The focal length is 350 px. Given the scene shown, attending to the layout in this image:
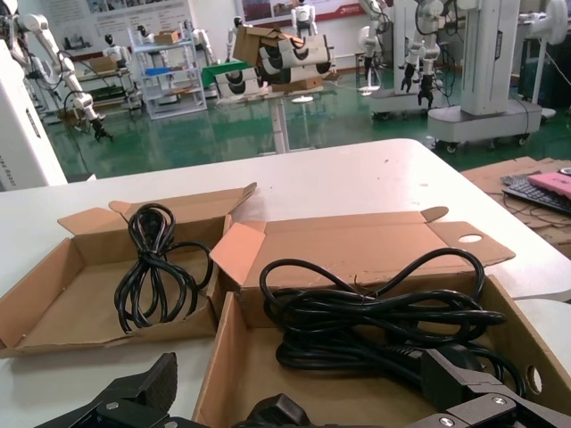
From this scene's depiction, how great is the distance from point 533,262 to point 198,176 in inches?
25.84

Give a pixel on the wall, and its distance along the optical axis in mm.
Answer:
(218, 358), 285 mm

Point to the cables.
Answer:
[356, 329]

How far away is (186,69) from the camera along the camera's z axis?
4725 millimetres

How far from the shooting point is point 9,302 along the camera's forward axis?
0.39 metres

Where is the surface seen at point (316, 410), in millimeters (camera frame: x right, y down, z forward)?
(24, 158, 281)

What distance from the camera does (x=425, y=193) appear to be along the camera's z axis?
58.5 cm

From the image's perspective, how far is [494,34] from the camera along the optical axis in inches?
81.30

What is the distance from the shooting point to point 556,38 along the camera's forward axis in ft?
8.06

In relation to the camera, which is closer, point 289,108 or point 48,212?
point 48,212

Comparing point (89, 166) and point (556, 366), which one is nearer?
point (556, 366)

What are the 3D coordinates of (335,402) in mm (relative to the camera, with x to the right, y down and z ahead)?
(39, 154, 286)

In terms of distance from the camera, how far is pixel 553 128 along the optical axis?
259.5 centimetres

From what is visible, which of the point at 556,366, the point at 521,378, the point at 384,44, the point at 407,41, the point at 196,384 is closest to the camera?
the point at 556,366

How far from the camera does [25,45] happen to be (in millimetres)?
2071

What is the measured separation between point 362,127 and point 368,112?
0.54m

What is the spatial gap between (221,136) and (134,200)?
10.550 ft

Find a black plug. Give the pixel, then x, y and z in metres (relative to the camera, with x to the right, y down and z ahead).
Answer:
[276, 415], at (-0.008, 0.140, 0.242)

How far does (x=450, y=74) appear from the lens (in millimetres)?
3801

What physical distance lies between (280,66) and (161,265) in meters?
1.55
